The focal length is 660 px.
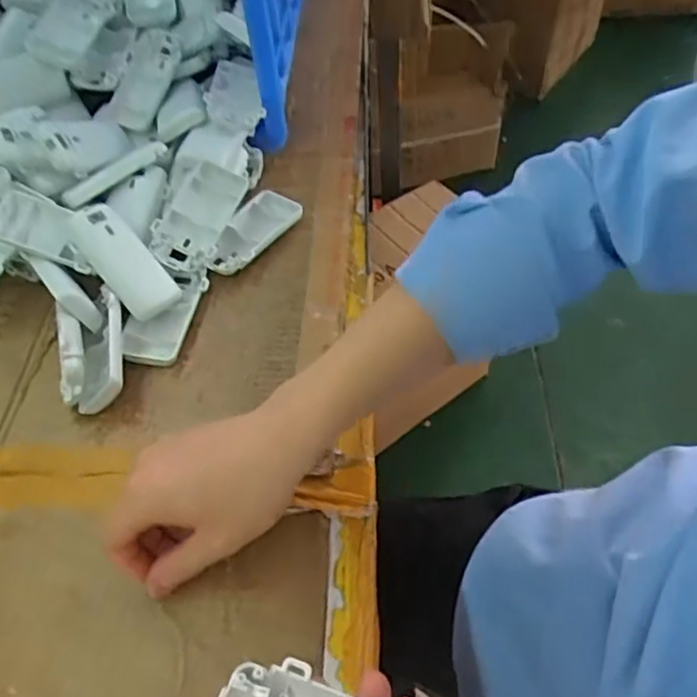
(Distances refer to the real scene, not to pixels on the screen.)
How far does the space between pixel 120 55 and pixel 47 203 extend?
0.173 metres

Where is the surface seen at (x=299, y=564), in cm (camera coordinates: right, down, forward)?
(-3.0, 13.1, 40.1)

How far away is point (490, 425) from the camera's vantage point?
120.2 cm

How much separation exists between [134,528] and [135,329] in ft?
0.571

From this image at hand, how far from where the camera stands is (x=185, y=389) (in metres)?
0.472

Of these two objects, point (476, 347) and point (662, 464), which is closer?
point (476, 347)

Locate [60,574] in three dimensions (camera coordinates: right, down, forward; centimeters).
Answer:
(-17.4, 13.6, 39.9)

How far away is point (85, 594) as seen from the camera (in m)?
0.392

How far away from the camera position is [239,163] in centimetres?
57.6

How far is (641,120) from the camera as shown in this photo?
0.355 meters

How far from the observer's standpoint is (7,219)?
0.481 metres

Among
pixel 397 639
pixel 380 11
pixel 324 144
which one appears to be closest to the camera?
pixel 397 639

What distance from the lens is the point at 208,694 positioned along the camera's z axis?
14.37 inches

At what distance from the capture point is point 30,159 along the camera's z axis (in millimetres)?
503

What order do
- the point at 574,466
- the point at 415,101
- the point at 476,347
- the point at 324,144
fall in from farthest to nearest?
1. the point at 415,101
2. the point at 574,466
3. the point at 324,144
4. the point at 476,347

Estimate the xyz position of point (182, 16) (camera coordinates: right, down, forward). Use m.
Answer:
(-0.150, -0.298, 0.595)

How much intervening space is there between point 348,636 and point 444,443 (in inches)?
33.50

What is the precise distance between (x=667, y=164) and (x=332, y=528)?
275 mm

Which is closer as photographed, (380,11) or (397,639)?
(397,639)

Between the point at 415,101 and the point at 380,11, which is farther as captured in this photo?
the point at 415,101

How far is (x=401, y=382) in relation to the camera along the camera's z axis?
372 mm

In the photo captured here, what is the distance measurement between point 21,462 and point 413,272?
0.286 meters

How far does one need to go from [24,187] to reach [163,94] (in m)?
0.146
